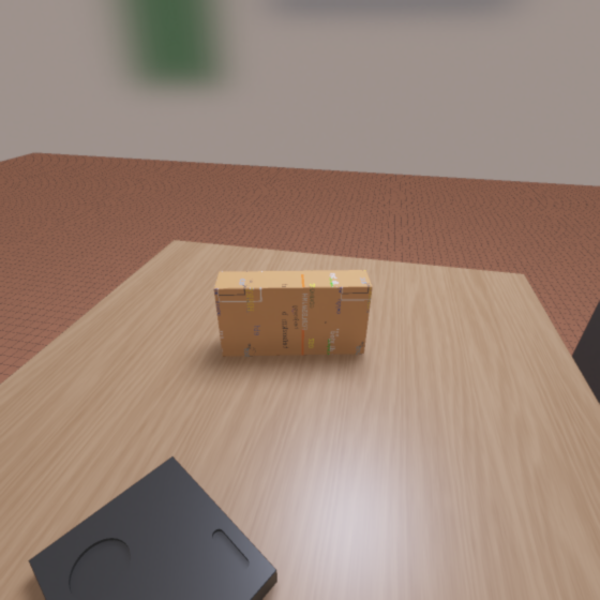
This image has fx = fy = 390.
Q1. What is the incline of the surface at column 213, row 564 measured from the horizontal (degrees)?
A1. 0

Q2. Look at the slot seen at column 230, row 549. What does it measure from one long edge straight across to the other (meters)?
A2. 0.009

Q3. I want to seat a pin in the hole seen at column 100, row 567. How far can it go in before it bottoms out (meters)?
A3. 0.003

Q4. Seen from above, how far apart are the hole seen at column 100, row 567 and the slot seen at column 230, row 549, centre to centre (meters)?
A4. 0.086

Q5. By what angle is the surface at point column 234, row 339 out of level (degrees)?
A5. 90

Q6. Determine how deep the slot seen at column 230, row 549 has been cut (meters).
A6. 0.003

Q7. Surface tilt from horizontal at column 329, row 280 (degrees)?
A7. 0

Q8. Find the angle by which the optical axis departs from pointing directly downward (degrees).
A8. 58

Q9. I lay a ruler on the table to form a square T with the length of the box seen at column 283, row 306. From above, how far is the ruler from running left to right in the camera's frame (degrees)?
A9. 88

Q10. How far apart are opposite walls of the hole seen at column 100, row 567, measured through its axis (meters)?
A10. 0.038

